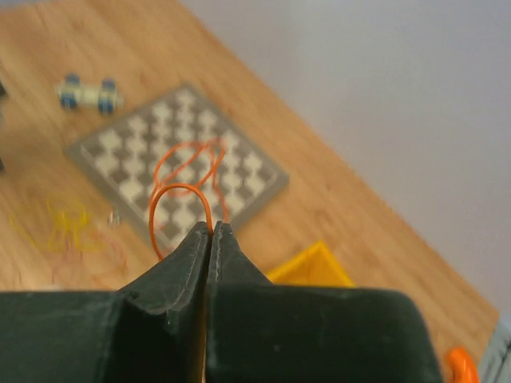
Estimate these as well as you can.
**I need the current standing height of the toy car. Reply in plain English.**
I'd say 0.025 m.

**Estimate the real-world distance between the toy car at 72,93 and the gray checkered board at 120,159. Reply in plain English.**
I'd say 0.162 m.

